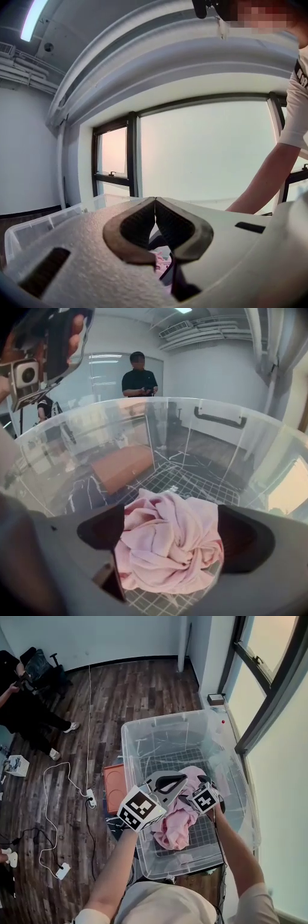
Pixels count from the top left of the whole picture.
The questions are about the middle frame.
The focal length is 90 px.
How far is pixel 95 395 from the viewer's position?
180.6cm

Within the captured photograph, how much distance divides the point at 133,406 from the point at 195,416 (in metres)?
0.210

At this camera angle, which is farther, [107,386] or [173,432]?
[107,386]

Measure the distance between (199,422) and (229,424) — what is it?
99 millimetres

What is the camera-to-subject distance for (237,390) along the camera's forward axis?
1223 mm

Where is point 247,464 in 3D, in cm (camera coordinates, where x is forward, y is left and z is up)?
(21.1, -31.1, -1.0)

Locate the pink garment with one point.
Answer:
(171, 549)

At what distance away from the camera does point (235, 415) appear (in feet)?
0.608

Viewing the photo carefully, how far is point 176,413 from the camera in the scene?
0.316 m

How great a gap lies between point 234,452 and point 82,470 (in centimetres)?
48.2

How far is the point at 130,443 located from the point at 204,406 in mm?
277

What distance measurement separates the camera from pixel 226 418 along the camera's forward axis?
210mm

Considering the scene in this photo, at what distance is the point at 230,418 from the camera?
7.92 inches

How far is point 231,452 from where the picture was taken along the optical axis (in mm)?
241

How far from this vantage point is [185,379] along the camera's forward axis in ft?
6.802

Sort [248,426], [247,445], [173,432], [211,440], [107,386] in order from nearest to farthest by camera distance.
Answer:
[248,426], [247,445], [211,440], [173,432], [107,386]

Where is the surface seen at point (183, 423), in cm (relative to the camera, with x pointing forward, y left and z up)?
(31.5, -11.0, 14.8)

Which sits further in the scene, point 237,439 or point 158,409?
point 158,409
